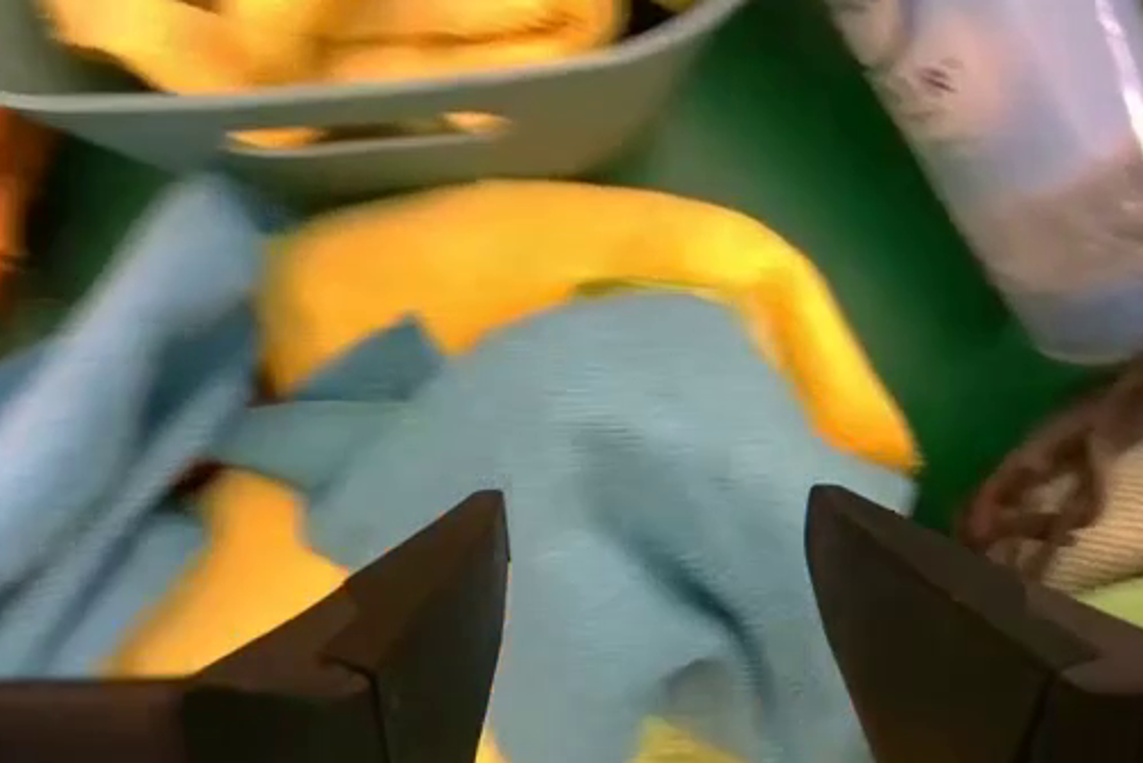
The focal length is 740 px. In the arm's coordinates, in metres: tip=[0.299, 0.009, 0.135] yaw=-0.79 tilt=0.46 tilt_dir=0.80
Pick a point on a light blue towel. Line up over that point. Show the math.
Light blue towel: at (609, 458)
Where the gripper would land: (637, 523)
Gap right in the image ≈ -0.006 m
Gap up in the image ≈ 0.013 m
Image right, in the arm's axes = (cos(yaw), sin(yaw)) = (cos(-0.79), sin(-0.79)) = (0.704, -0.710)
Image up, in the arm's axes = (-sin(yaw), cos(yaw)) = (0.710, 0.704)
Move = gap right × image right + gap up × image up = -0.006 × (0.704, -0.710) + 0.013 × (0.710, 0.704) = (0.005, 0.013) m
Target = tip + move = (0.299, 0.009) + (0.005, 0.013) = (0.304, 0.022) m
Length of the move = √(0.005² + 0.013²) = 0.014 m
Lined up to begin with (within 0.02 m)? 0.014 < 0.02, so yes
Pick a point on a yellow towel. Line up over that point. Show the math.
Yellow towel: at (543, 263)
Where the gripper would land: (637, 523)
Gap right in the image ≈ -0.023 m
Gap up in the image ≈ 0.071 m
Image right, in the arm's axes = (cos(yaw), sin(yaw)) = (cos(-0.79), sin(-0.79)) = (0.704, -0.710)
Image up, in the arm's axes = (-sin(yaw), cos(yaw)) = (0.710, 0.704)
Move = gap right × image right + gap up × image up = -0.023 × (0.704, -0.710) + 0.071 × (0.710, 0.704) = (0.034, 0.066) m
Target = tip + move = (0.299, 0.009) + (0.034, 0.066) = (0.333, 0.075) m
Length of the move = √(0.034² + 0.066²) = 0.074 m
Lined up to begin with (within 0.02 m)? 0.074 ≥ 0.02, so no
